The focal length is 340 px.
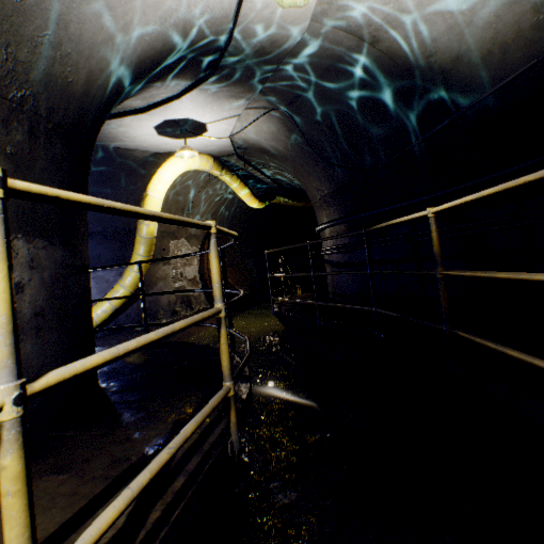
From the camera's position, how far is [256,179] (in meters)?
11.0

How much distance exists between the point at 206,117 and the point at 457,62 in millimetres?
4117

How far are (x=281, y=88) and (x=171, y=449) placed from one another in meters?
5.45

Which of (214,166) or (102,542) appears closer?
(102,542)

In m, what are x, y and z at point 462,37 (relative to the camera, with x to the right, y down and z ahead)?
(1.94, -2.39, 3.31)

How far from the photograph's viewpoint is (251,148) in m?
7.99

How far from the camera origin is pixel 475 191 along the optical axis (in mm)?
4102

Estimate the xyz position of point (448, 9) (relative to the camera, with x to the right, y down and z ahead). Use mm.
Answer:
(1735, -2595, 3182)

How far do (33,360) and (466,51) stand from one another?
4768 millimetres

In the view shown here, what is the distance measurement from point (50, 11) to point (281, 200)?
38.3 feet

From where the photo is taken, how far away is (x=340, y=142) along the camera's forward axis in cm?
581

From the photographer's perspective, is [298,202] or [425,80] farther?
[298,202]

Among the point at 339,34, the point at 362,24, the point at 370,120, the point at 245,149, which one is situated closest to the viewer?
the point at 362,24

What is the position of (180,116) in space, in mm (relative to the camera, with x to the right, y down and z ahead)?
(-1629, -2784, 5907)

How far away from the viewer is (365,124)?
205 inches

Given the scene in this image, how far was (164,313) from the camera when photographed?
954cm

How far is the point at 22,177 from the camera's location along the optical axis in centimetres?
235

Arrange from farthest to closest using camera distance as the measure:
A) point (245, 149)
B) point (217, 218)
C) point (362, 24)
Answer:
point (217, 218) > point (245, 149) > point (362, 24)

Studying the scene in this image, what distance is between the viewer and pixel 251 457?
3.40m

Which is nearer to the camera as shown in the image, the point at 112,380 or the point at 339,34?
the point at 112,380

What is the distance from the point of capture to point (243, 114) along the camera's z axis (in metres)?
6.30

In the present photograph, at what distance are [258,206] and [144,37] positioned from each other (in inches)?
320

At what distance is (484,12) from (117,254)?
8288 mm
